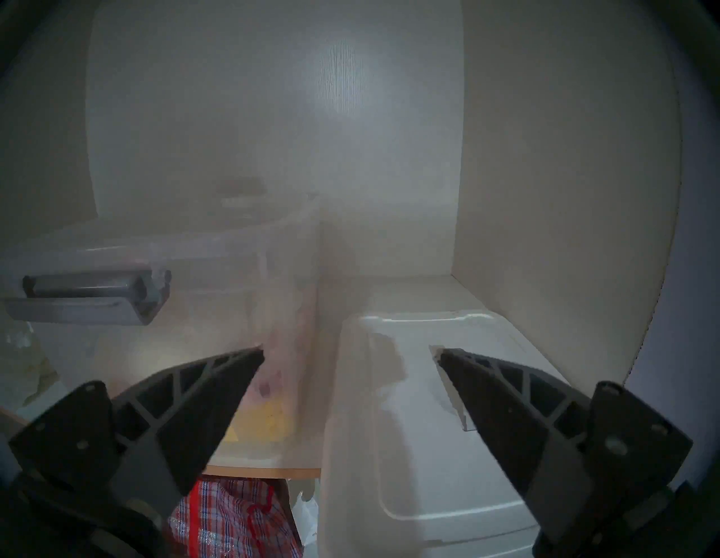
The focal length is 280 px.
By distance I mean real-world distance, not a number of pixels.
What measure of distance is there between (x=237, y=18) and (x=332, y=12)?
21.6 centimetres

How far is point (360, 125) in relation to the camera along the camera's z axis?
607 millimetres

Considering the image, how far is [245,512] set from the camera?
2.030 ft

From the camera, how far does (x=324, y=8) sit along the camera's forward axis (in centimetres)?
50.9

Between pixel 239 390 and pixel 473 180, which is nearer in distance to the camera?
pixel 239 390

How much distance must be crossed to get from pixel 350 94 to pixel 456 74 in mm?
249

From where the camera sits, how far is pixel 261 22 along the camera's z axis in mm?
512

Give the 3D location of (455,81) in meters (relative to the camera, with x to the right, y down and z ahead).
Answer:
(0.230, -0.446, 0.574)

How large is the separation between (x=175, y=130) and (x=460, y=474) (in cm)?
82.7

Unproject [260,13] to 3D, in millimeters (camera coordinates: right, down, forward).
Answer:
(-214, -589, 504)

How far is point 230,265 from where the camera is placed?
0.523 ft

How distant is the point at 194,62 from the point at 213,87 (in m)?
0.081

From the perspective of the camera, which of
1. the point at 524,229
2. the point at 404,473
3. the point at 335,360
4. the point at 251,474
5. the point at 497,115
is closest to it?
the point at 404,473

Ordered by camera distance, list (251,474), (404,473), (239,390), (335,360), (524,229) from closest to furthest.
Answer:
(239,390), (404,473), (251,474), (335,360), (524,229)

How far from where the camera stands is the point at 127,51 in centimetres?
49.7

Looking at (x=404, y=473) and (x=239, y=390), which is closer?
(x=239, y=390)

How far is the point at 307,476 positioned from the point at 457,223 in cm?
63.4

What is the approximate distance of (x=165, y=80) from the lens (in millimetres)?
540

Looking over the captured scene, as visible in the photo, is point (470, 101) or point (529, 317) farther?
point (470, 101)

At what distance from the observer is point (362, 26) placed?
52.8cm

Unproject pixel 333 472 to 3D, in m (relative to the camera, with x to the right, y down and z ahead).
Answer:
(-0.020, 0.174, 0.224)

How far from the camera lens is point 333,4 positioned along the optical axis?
506mm

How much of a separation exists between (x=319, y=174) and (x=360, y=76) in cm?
23.7
